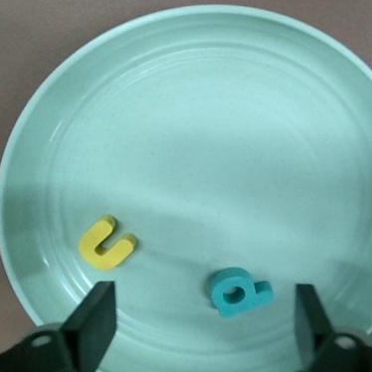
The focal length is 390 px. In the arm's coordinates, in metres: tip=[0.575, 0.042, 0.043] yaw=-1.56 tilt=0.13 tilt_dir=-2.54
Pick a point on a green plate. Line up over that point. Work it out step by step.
Green plate: at (212, 67)
Where the gripper would land: (206, 253)
Offset right in the image: about 0.004 m
Offset up in the image: about 0.096 m
Image right, in the arm's axes = (cos(yaw), sin(yaw)) = (cos(-1.56), sin(-1.56)) = (0.011, -1.000)
Image up, in the arm's axes = (-sin(yaw), cos(yaw)) = (1.000, 0.011)
Move = offset right * image right + offset up * image up = 0.004 * (0.011, -1.000) + 0.096 * (1.000, 0.011) = (0.096, -0.003) m
New position = tip + move = (0.575, 0.042) + (0.096, -0.003) = (0.671, 0.039) m
Length of the move = sqrt(0.096^2 + (-0.003)^2) = 0.096 m
Lined up to begin with (within 0.02 m)? 0.096 >= 0.02, so no
